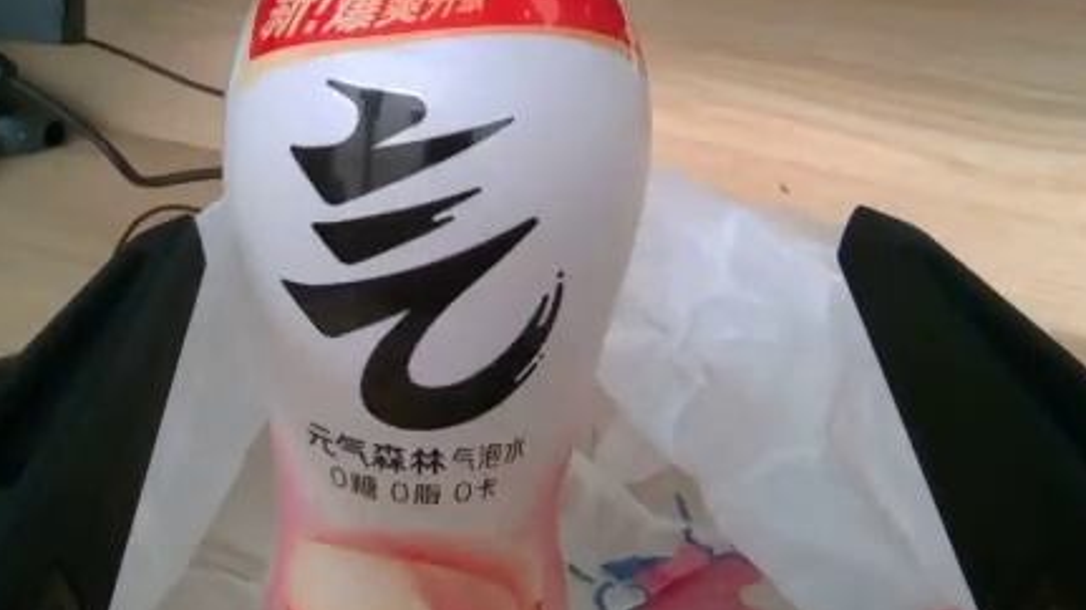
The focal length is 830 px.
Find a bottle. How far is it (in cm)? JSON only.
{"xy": [439, 99], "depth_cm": 10.0}
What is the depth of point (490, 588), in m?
0.15
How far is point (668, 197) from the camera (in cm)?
28.2
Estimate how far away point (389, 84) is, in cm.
10.0
